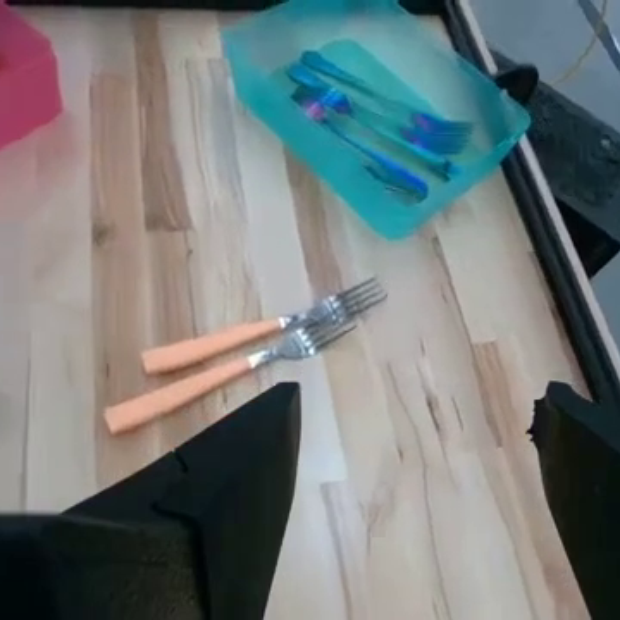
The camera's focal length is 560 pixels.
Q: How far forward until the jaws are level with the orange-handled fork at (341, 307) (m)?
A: 0.360 meters.
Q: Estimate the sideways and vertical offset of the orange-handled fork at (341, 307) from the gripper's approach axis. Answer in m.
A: Left by 0.030 meters / down by 0.110 meters.
